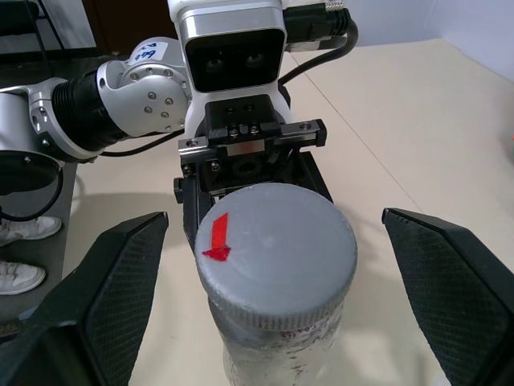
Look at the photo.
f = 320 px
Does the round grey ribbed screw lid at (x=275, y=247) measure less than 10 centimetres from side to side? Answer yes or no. yes
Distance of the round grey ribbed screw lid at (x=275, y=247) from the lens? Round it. Looking through the camera, the round grey ribbed screw lid at (x=275, y=247) is about 3 inches away.
